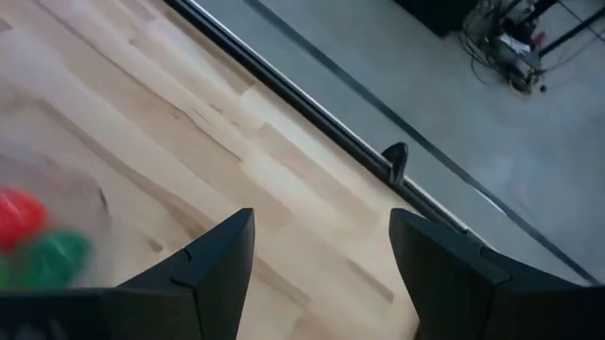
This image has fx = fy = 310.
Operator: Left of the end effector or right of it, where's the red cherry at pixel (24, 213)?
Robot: left
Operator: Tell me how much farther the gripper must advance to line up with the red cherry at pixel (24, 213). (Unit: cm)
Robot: approximately 14.3 centimeters
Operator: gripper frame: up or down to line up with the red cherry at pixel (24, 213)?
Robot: down
